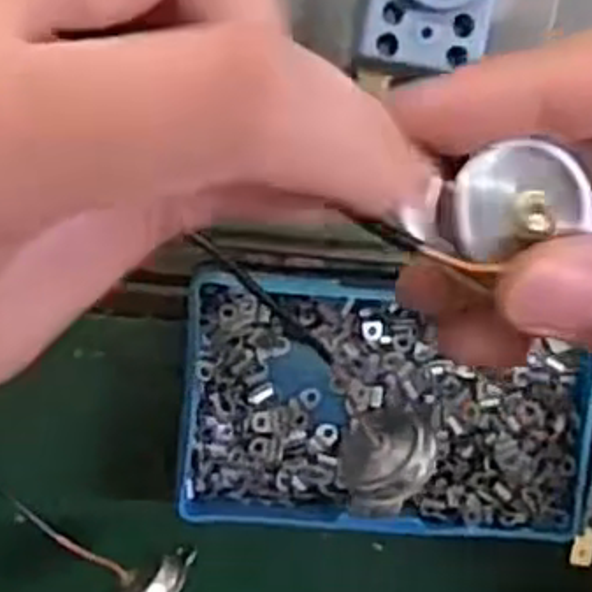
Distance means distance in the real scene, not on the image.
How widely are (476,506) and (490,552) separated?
2.7 cm

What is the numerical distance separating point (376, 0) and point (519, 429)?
134 mm

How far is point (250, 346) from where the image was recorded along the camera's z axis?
30.7cm

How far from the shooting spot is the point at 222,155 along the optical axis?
0.427ft

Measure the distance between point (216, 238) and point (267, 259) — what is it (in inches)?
0.59

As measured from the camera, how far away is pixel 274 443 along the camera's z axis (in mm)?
316

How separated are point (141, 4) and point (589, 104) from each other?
0.069m

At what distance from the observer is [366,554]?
0.330m

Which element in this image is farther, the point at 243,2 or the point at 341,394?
the point at 341,394

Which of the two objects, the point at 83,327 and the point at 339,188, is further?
the point at 83,327

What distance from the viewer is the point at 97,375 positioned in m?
0.321

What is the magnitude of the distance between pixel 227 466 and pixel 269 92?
7.70 inches

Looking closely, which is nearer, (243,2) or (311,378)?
(243,2)

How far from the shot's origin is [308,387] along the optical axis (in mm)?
316

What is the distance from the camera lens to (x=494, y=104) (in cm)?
16.7

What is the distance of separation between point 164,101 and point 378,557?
233 mm

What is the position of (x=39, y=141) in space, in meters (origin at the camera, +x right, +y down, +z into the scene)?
(-0.030, -0.018, 0.127)

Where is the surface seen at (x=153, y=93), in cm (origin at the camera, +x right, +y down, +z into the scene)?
(-1.7, -2.3, 12.5)

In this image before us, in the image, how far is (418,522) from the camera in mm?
304

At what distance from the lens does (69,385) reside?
0.317 metres

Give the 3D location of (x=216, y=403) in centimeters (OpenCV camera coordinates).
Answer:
(-2.3, 3.1, 30.5)
